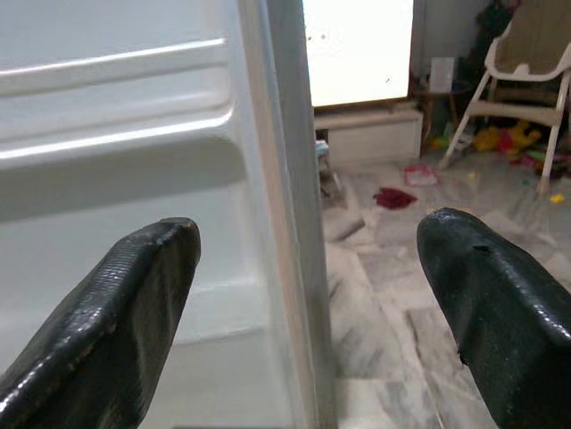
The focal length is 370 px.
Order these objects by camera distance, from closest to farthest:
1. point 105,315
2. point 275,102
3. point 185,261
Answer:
point 105,315
point 185,261
point 275,102

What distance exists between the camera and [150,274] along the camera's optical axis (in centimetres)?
6.9

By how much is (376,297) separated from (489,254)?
1.233 metres

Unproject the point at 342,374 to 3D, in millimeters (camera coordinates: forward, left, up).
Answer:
(1009, -147, -445)

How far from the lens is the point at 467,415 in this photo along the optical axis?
89.0cm

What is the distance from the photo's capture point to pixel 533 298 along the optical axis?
2.44 inches

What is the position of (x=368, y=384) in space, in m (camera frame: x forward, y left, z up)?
(0.976, -0.215, -0.460)

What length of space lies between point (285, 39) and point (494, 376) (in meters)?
0.308

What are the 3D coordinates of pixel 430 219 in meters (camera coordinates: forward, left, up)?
(0.099, -0.039, -0.001)

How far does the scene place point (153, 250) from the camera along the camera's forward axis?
0.240ft

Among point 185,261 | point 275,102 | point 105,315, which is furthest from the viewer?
point 275,102

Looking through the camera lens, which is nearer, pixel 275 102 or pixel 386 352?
pixel 275 102

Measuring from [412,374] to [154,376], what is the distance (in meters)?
1.065

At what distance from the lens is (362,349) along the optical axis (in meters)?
1.068

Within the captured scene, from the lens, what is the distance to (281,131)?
0.293 meters

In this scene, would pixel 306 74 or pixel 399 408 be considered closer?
pixel 306 74

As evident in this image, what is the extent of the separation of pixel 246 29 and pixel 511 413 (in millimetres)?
257

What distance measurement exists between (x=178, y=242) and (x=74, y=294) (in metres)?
0.026

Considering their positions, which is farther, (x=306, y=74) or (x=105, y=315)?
(x=306, y=74)

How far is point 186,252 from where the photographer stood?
89 mm

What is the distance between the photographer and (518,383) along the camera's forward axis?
63 millimetres

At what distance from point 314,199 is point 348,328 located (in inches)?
33.47

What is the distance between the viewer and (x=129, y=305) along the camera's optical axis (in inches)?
2.45
